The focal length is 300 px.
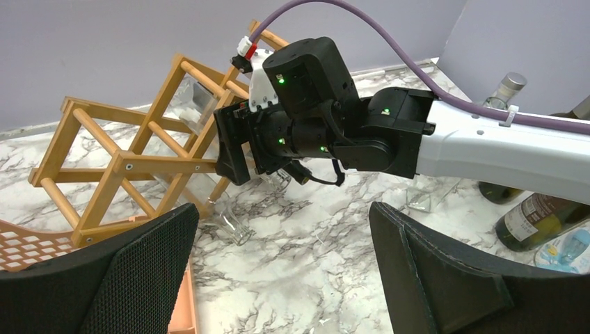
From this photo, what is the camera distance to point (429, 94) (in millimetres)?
279

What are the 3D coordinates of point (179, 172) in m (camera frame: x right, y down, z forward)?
(-0.162, 0.003, 0.410)

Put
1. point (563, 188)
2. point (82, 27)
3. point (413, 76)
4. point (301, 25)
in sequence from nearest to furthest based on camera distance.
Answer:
point (563, 188)
point (82, 27)
point (301, 25)
point (413, 76)

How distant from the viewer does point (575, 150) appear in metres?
0.214

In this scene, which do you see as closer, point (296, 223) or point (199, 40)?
point (296, 223)

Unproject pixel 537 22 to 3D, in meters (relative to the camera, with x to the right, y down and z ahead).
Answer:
(0.546, -0.337, 0.679)

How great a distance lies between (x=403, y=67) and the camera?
2.924ft

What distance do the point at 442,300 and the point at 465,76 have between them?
97.6 cm

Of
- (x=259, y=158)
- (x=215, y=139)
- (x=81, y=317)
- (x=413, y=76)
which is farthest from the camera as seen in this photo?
(x=413, y=76)

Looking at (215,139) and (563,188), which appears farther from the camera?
(215,139)

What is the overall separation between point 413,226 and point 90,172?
445 mm

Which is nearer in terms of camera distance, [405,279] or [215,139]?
[405,279]

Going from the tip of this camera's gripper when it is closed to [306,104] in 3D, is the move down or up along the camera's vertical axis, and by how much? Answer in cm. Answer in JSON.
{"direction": "up", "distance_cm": 8.2}

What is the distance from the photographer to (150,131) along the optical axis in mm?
452

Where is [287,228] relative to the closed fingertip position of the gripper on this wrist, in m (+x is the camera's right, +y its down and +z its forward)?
(-0.011, 0.086, 0.398)

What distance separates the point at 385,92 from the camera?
296 millimetres

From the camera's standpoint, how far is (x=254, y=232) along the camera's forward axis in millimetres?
537

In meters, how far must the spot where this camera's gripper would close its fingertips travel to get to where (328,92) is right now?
0.154

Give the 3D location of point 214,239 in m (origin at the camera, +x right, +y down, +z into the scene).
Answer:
(-0.144, 0.118, 0.522)

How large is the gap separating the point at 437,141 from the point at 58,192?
0.432 meters

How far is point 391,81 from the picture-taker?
33.24 inches

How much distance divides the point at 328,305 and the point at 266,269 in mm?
116

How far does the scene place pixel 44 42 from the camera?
1.742 feet

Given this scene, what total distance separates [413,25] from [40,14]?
819 mm

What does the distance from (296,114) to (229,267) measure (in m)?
0.313

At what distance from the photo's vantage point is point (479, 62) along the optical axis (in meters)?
0.832

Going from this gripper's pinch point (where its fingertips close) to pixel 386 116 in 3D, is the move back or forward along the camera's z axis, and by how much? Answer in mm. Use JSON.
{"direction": "forward", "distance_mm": 118}
